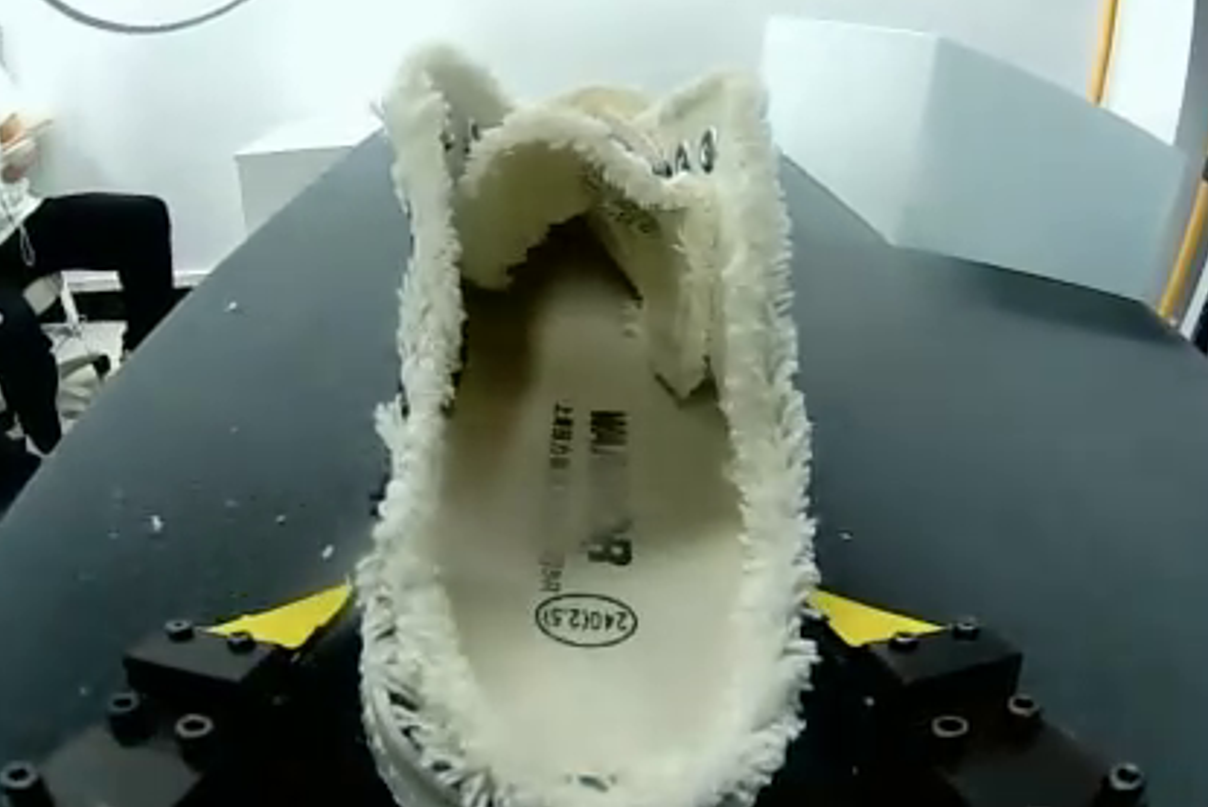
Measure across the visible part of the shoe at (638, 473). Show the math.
Real span ≈ 6.6 cm
Endpoints: (391, 461), (807, 482)
Span in pixels = √((807 − 391)² + (482 − 461)²) = 417 px
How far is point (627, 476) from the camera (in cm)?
13.5
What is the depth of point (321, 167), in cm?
108.3
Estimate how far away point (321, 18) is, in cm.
128.2
